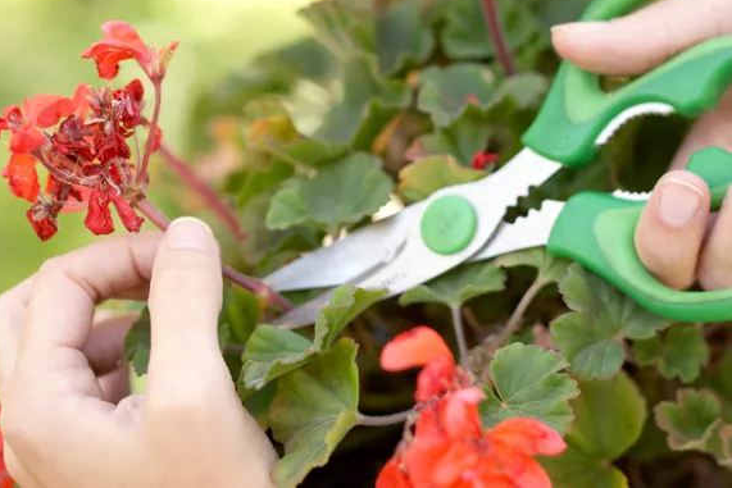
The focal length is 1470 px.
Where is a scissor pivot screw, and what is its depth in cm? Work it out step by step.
Position in the image: (449, 224)
Opposite edges: (433, 251), (465, 199)
Size in the image = sqrt((465 - 433)^2 + (251 - 199)^2) = 61 px
Actual size ≈ 2.0 cm
Distance from the camera = focal length * actual size / size in the image = 1470 * 2.0 / 61 = 48.2 cm
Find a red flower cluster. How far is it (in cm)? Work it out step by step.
Position in the image: (83, 140)
Opposite edges: (37, 235), (137, 35)
Size in the image = sqrt((137 - 37)^2 + (235 - 35)^2) = 224 px
Actual size ≈ 6.6 cm
Distance from the camera = focal length * actual size / size in the image = 1470 * 6.6 / 224 = 43.3 cm
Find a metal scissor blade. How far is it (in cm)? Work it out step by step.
Position in the image: (346, 255)
Opposite edges: (273, 288), (419, 213)
Size in the image = sqrt((419 - 273)^2 + (288 - 213)^2) = 164 px
Actual size ≈ 5.4 cm
Distance from the camera = focal length * actual size / size in the image = 1470 * 5.4 / 164 = 48.4 cm
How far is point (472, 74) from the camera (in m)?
0.53
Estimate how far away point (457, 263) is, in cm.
47.2
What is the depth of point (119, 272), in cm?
47.4
